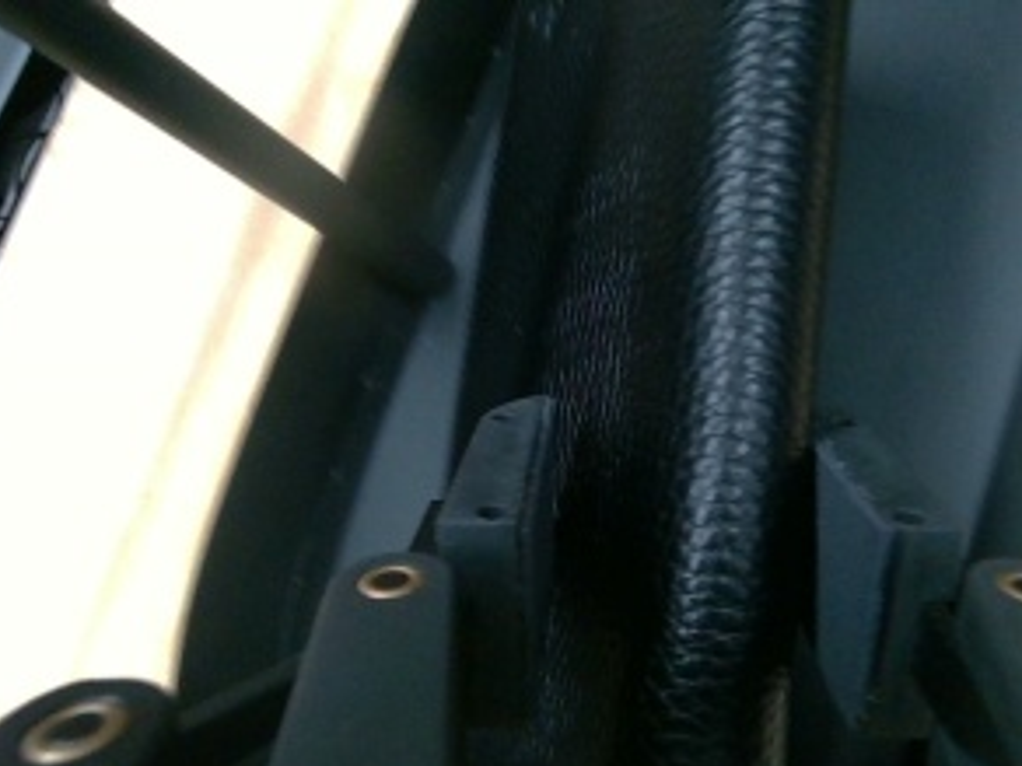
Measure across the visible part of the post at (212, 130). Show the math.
True span ≈ 1.1 cm
Opposite edges: (198, 151), (233, 99)
Span in pixels = √((233 - 198)² + (151 - 99)²) = 63 px
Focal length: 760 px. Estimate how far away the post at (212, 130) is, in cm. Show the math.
Distance from the camera = focal length · true span / span in pixels = 760 · 1.1 / 63 = 13.3 cm
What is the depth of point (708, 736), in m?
0.084
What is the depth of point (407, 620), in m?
0.064
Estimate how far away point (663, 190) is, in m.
0.101
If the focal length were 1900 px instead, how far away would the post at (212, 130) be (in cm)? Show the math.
Distance from the camera = focal length · true span / span in pixels = 1900 · 1.1 / 63 = 33.2 cm
